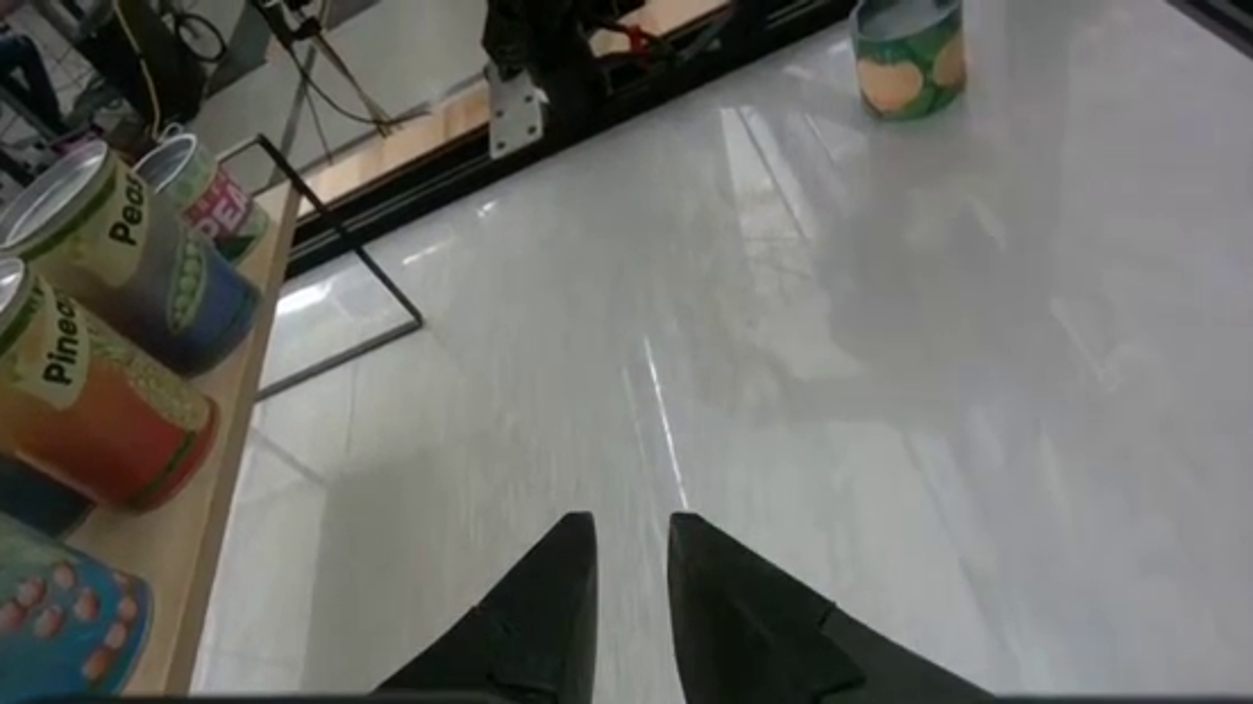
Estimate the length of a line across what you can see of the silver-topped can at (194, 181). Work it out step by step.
Physical size ≈ 7.4 cm
Opposite edges: (158, 146), (255, 242)
Size in pixels = sqrt((255 - 158)^2 + (242 - 146)^2) = 136 px
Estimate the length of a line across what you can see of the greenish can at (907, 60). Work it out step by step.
Physical size ≈ 6.2 cm
Opposite edges: (856, 60), (963, 60)
Size in pixels = 963 - 856 = 107 px
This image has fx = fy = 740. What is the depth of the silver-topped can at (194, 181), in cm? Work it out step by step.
Depth = focal length * physical size / size in pixels = 740 * 7.4 / 136 = 40.3 cm
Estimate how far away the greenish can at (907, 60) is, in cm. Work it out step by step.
Depth = focal length * physical size / size in pixels = 740 * 6.2 / 107 = 42.9 cm
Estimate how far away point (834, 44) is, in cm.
54.4
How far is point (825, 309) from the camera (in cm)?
41.2
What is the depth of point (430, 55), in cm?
291.3
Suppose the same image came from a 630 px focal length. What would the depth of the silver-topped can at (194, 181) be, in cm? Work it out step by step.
Depth = focal length * physical size / size in pixels = 630 * 7.4 / 136 = 34.3 cm
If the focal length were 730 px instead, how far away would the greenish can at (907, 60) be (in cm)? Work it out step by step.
Depth = focal length * physical size / size in pixels = 730 * 6.2 / 107 = 42.3 cm
